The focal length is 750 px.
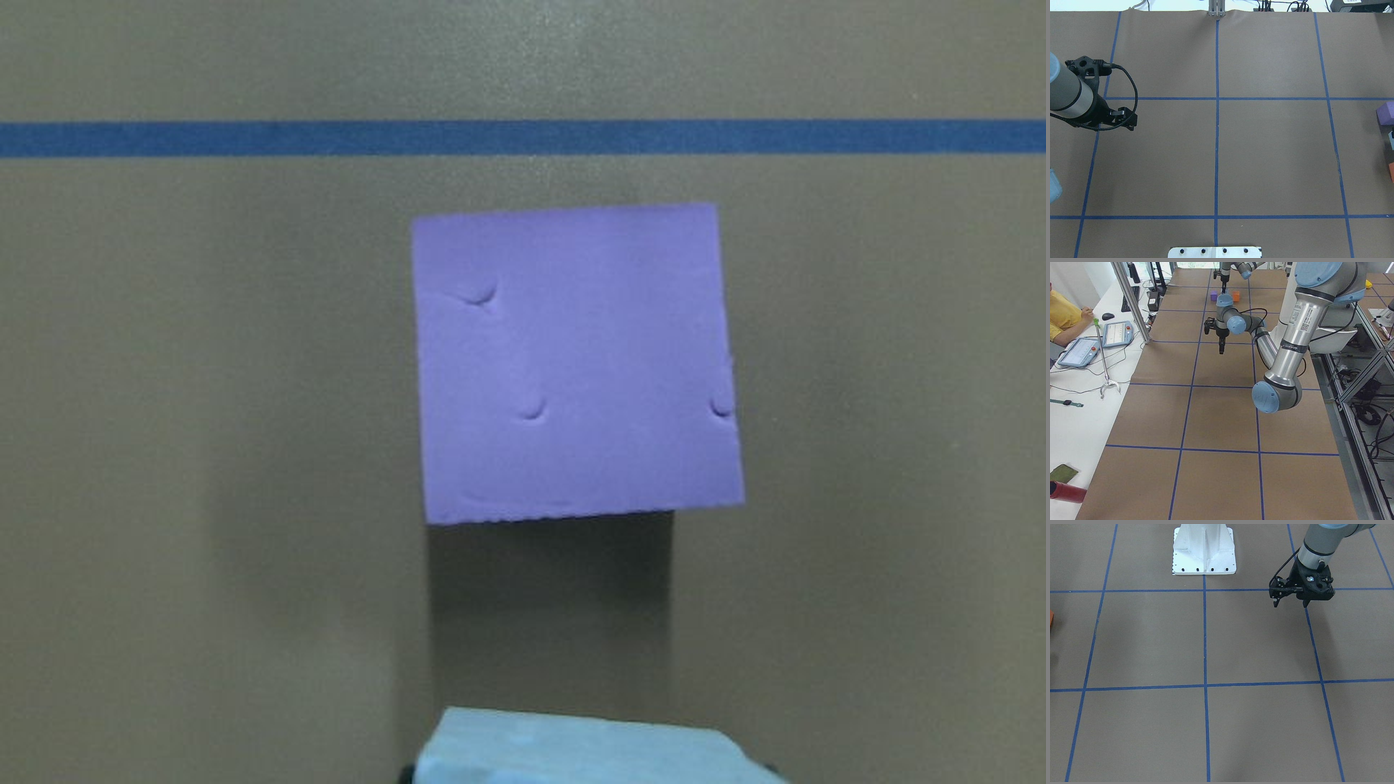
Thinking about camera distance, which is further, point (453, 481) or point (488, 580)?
point (488, 580)

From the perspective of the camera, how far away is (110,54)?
212mm

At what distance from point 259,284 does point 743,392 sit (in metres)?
0.14

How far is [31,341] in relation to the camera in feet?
0.67

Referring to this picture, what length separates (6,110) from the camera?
0.690 feet

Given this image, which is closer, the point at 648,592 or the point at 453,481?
the point at 453,481

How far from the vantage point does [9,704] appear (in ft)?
0.64

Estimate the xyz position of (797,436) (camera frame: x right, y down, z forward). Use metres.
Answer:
(0.076, 0.013, 0.208)

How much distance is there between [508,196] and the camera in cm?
21.2

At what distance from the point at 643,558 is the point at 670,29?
5.94 inches

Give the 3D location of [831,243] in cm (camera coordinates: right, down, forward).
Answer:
(8.7, -4.2, 21.3)

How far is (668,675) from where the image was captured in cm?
20.1

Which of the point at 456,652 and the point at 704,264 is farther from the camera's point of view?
the point at 456,652

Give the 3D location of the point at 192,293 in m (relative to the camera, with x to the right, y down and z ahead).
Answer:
(-0.090, -0.026, 0.207)

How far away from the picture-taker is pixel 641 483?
14.5 centimetres

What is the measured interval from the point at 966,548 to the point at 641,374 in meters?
0.12

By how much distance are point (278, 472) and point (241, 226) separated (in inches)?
2.72

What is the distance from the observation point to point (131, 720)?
0.20 m

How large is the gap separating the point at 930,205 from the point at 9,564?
0.27 meters

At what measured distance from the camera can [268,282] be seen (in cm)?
20.8

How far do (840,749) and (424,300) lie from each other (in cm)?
16.3
